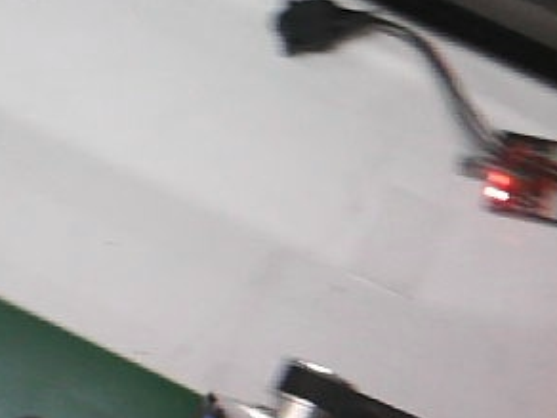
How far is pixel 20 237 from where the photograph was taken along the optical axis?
1.169 feet

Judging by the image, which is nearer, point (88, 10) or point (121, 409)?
point (121, 409)

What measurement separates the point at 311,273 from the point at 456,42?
0.381 ft

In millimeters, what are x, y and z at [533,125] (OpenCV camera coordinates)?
(101, -33, 390)

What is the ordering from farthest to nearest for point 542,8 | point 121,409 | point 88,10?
1. point 88,10
2. point 542,8
3. point 121,409

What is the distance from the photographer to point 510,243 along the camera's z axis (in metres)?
0.377

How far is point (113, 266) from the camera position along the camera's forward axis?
358 mm

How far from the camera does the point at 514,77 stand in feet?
1.302

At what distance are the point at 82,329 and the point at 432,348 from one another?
13.2 cm

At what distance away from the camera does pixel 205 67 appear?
15.20 inches

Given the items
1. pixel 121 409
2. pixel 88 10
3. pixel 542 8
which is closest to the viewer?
pixel 121 409

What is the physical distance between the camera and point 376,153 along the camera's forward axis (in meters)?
0.383

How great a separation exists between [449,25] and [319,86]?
2.35 inches

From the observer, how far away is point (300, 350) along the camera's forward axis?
357 millimetres

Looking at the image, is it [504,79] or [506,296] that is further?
[504,79]

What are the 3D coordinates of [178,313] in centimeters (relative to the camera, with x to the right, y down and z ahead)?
(-3.8, 4.0, 35.5)

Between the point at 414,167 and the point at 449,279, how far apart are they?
0.154ft

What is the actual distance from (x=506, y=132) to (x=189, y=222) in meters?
0.131

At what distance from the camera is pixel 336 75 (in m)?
0.391

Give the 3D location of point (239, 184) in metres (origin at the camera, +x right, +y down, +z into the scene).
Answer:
(-0.016, -0.010, 0.373)

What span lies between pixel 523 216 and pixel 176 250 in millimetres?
136

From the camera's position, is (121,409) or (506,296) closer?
(121,409)

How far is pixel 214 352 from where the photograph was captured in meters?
0.352
